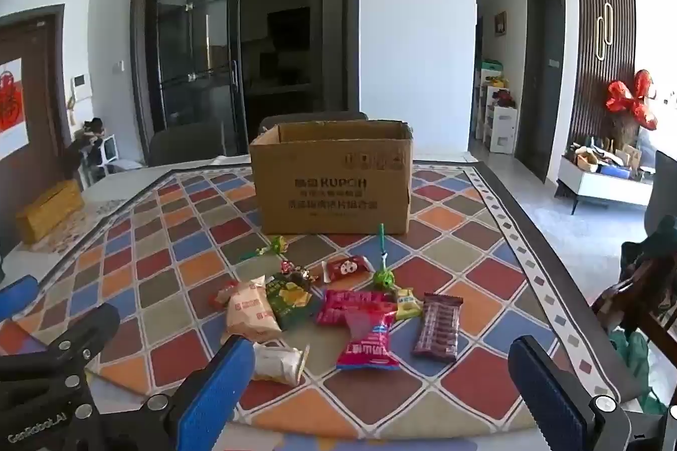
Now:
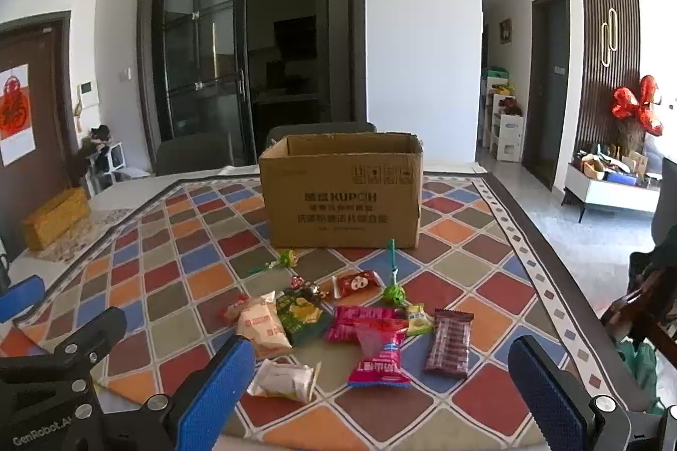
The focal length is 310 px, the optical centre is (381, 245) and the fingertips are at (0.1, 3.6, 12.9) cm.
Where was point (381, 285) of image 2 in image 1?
[370, 270]
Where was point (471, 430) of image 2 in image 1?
[460, 413]
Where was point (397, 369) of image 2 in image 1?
[386, 351]
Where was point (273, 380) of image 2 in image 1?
[262, 363]
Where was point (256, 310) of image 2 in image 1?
[246, 294]
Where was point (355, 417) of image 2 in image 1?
[343, 400]
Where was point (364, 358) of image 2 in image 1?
[352, 340]
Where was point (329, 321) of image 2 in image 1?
[318, 305]
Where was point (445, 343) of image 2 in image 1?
[434, 326]
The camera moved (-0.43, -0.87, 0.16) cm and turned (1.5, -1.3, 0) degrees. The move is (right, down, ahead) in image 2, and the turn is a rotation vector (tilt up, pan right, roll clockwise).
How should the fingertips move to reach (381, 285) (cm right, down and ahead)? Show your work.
In image 1: (370, 270)
Lens distortion: small
With the camera's turn undone = (370, 270) rotated by (-1.5, 1.3, 0) degrees = (377, 278)
Disparity in y = 278 - 285 = -7 px, too small to triangulate
Estimated depth ≈ 38.6 cm
Right of the camera = (x - centre x) × depth / focal length = (381 - 381) × 38.6 / 310 = 0.0 cm
Down from the camera = (y - centre y) × depth / focal length = (285 - 245) × 38.6 / 310 = 5.0 cm
Offset = (right, down, depth) - fingertips = (0.0, 5.0, 38.6) - (0.1, 3.6, 12.9) = (-0.1, 1.4, 25.7) cm
Between the fingers? no
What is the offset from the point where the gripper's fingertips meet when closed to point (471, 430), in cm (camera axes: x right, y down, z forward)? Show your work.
In image 1: (460, 413)
Lens distortion: too large to triangulate
Estimated depth ≈ 21.7 cm
Right of the camera ≈ 7.5 cm
Down from the camera ≈ 15.4 cm
Offset = (right, down, depth) - fingertips = (7.5, 15.4, 21.7) - (0.1, 3.6, 12.9) = (7.4, 11.8, 8.8) cm
Between the fingers? no
